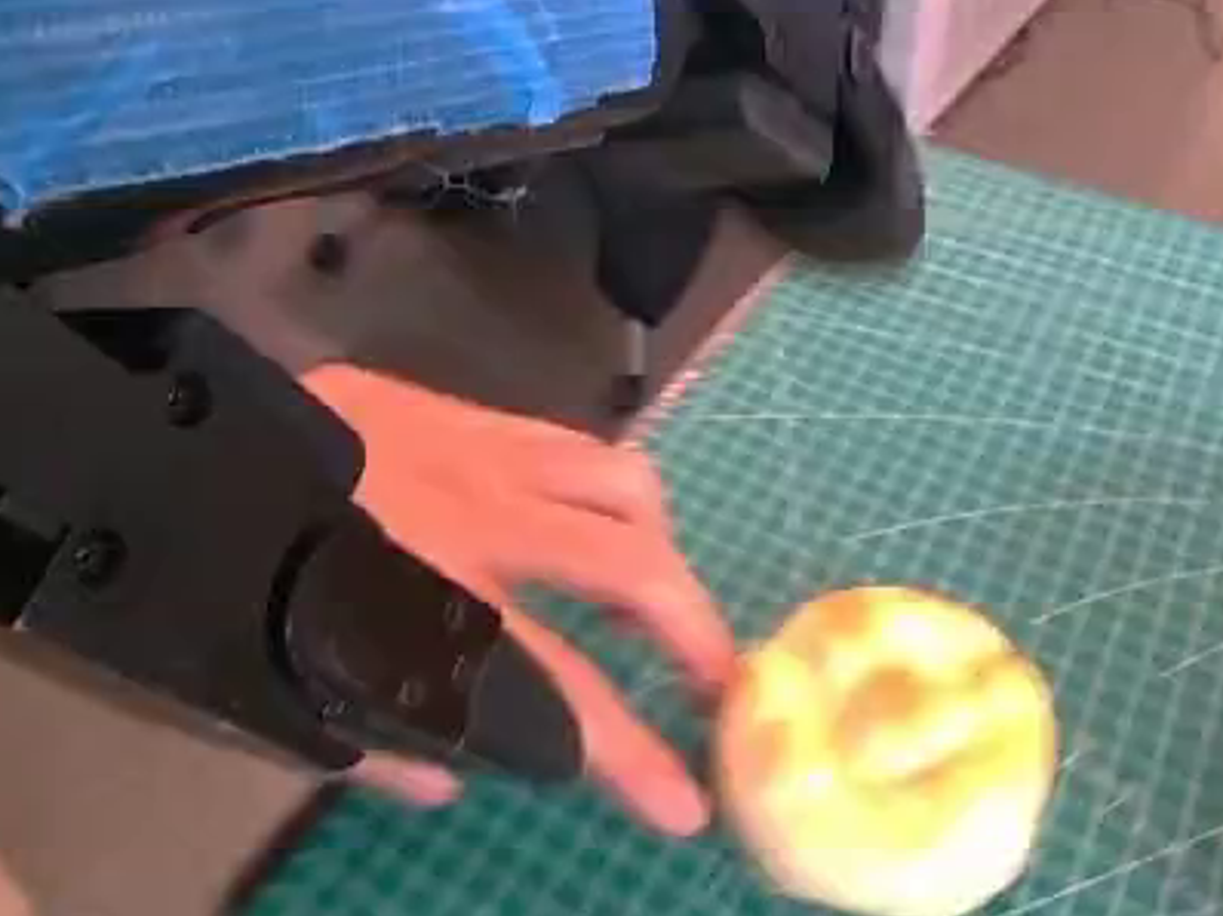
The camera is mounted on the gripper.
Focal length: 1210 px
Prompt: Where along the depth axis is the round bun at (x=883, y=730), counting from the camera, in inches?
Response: 10.5 inches

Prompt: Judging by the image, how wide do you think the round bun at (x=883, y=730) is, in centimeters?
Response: 7.4 centimeters

